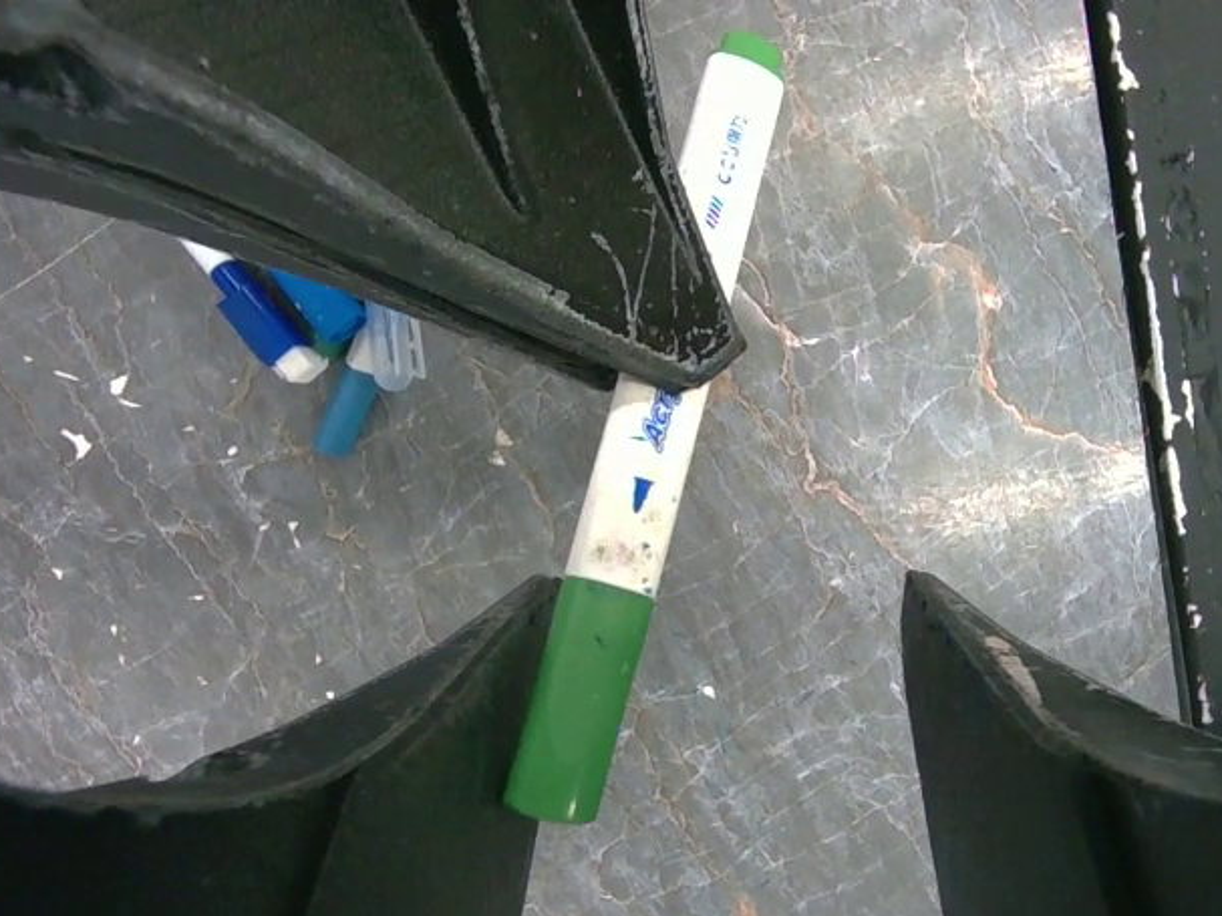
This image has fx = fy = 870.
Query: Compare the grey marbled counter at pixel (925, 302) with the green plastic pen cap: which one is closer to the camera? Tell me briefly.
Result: The green plastic pen cap is in front.
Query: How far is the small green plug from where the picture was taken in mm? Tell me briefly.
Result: I'd estimate 133 mm.
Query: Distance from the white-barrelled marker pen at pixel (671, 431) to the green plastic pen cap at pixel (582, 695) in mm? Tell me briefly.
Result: It comes to 37 mm.
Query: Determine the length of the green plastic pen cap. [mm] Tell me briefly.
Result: Looks like 30 mm.
